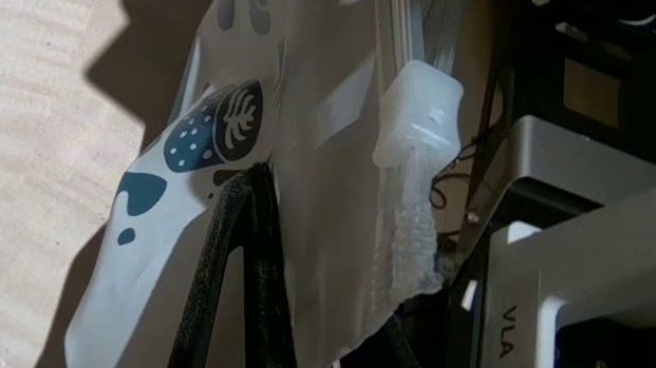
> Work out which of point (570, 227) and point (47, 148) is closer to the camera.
point (47, 148)
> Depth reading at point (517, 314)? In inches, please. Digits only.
18.0
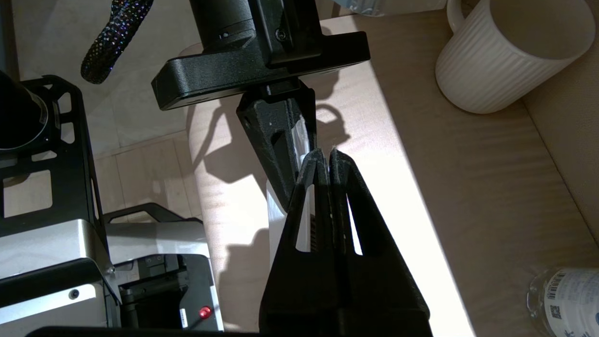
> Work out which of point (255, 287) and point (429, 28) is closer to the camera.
point (255, 287)
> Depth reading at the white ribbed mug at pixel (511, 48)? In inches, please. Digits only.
9.4
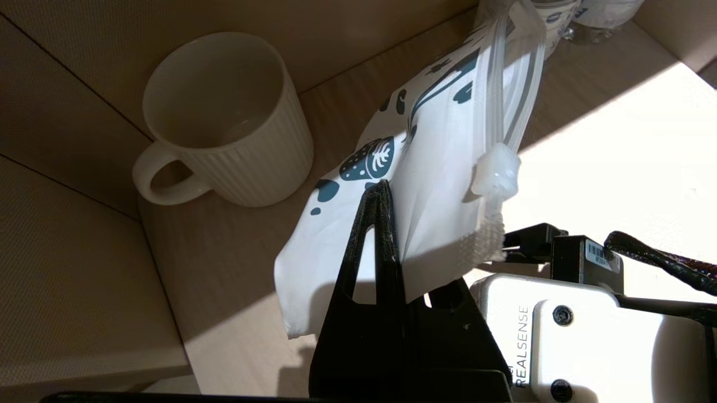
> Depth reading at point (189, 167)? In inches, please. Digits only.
9.3
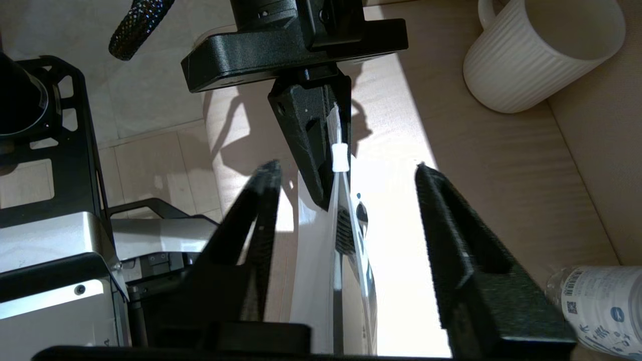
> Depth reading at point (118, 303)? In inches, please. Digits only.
16.0
